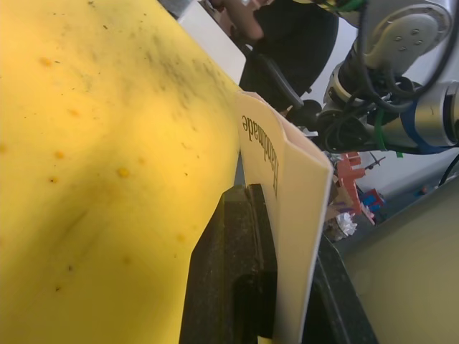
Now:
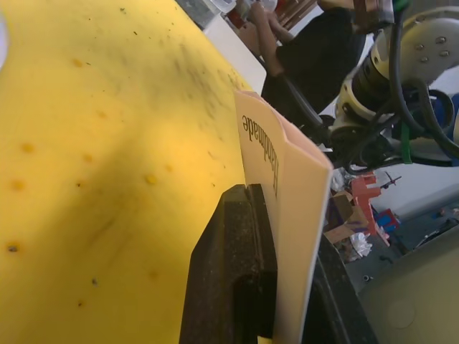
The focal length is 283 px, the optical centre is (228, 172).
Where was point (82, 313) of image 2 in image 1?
[59, 296]
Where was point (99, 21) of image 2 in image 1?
[66, 16]
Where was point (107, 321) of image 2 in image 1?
[83, 302]
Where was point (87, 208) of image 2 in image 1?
[60, 202]
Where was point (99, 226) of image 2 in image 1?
[73, 218]
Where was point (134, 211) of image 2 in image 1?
[107, 203]
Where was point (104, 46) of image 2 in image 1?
[72, 43]
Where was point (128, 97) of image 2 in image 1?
[98, 93]
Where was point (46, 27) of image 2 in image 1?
[11, 26]
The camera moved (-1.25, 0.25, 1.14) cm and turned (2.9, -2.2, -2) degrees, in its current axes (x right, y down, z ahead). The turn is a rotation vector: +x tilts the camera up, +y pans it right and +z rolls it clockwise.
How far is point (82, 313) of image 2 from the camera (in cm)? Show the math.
In image 1: (59, 296)
Lens distortion: small
With the camera's turn undone = (59, 296) rotated by (-2.9, 2.2, 2) degrees = (65, 305)
Shift in x = 65 - 82 = -17 px
Pixels from centre = 65 - 228 = -163 px
Depth = (focal length * move right - pixels from centre * move ahead) / shift = (283 * (-1.25) - (-163) * 1.14) / (-17) = (-353.75 - (-185.82)) / (-17) = -167.93 / (-17) = 9.9 cm
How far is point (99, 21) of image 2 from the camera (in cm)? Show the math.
In image 1: (66, 16)
Lens distortion: small
With the camera's turn undone = (66, 16) rotated by (-2.9, 2.2, 2) degrees = (89, 32)
Shift in y = 32 - 21 = 11 px
Pixels from centre = 32 - 172 = -140 px
Depth = (focal length * move down - pixels from centre * move ahead) / shift = (283 * 0.25 - (-140) * 1.14) / 11 = (70.75 - (-159.6)) / 11 = 230.35 / 11 = 20.9 cm
